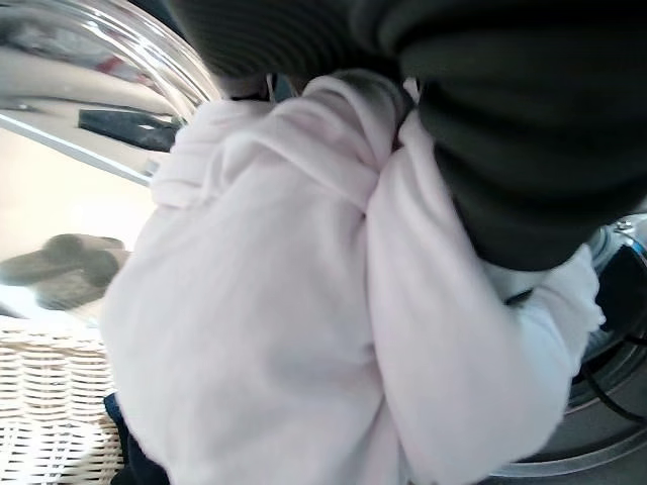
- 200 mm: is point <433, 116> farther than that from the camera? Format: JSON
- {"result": false}
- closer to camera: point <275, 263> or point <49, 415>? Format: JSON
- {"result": "point <275, 263>"}
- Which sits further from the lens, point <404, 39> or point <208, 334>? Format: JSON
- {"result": "point <208, 334>"}
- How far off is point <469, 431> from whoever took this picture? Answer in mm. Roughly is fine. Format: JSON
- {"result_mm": 90}
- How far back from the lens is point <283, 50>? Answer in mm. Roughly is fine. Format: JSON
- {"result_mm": 80}
